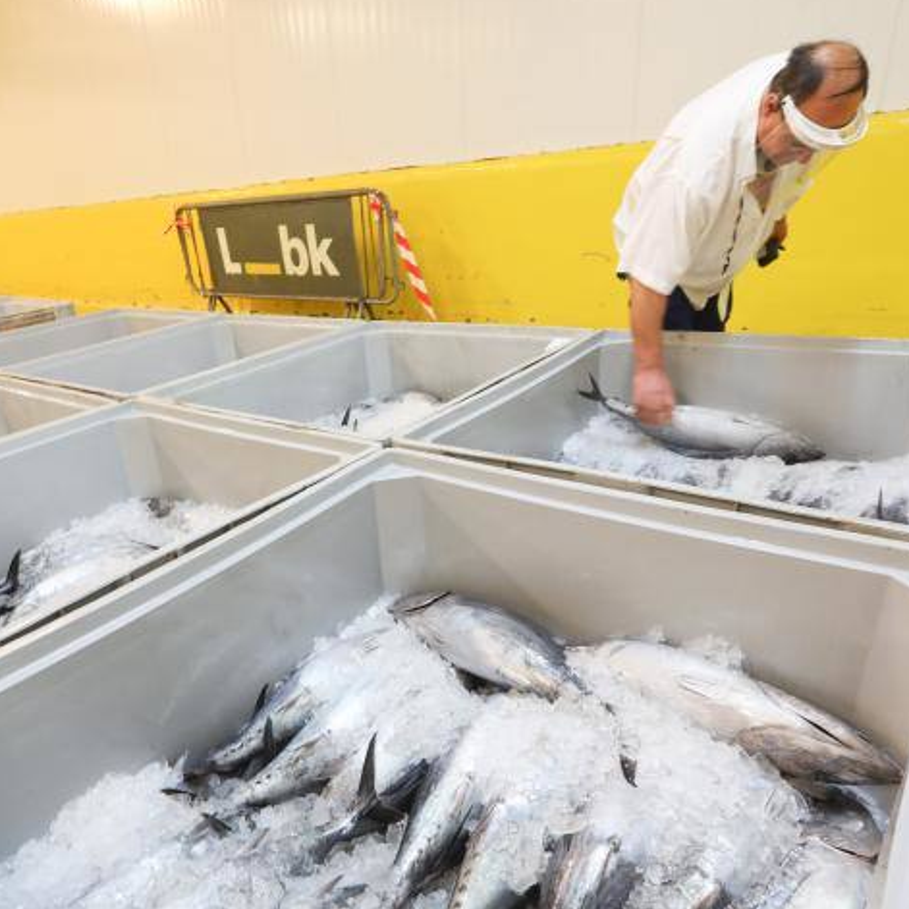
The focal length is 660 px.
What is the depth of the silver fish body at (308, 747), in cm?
112.6
